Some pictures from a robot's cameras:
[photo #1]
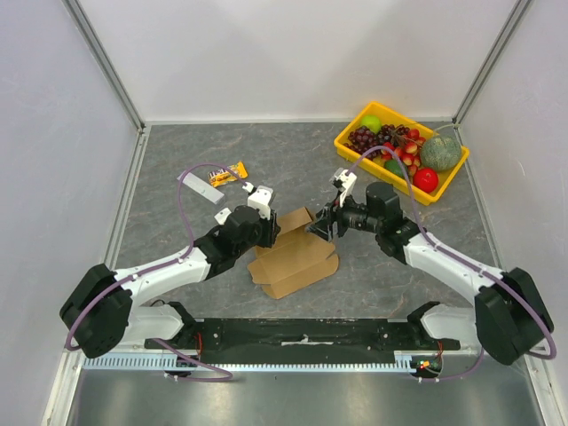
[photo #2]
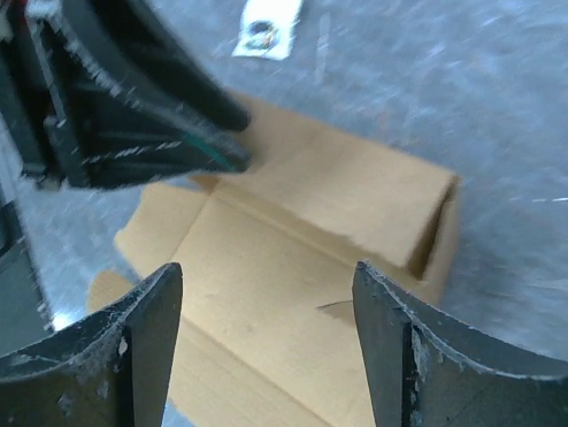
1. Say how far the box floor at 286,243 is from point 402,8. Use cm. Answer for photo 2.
20.6cm.
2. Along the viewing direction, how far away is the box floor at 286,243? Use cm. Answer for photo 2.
31.6cm.
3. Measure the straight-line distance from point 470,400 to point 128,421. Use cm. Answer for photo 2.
6.6cm.
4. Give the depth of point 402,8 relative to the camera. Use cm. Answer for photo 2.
35.4cm.
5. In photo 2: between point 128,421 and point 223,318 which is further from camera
Point 223,318.
